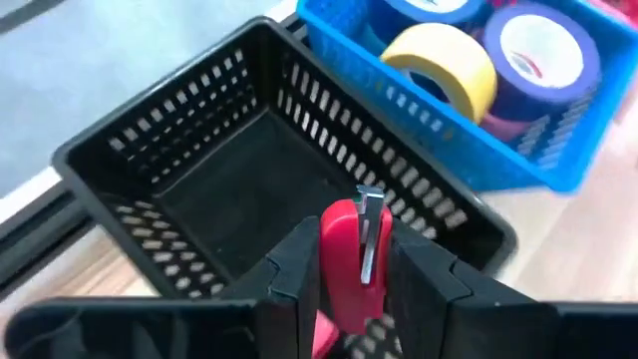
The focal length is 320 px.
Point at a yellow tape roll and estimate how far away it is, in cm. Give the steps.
Location: (433, 49)
Edge pixels: (402, 32), (494, 94)
Size in pixels = √((494 − 402)² + (94 − 32)²) = 111 px
True size ≈ 5.4 cm
Depth = focal length × true size ÷ size in pixels = 320 × 5.4 ÷ 111 = 15.6 cm
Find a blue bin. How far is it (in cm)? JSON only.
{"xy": [545, 159], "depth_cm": 15.3}
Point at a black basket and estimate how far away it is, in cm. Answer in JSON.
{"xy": [246, 143], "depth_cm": 18.7}
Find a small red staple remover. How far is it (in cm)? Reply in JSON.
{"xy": [355, 219], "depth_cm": 8.8}
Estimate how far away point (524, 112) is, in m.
0.164
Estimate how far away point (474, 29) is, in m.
0.172
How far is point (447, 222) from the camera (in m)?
0.150
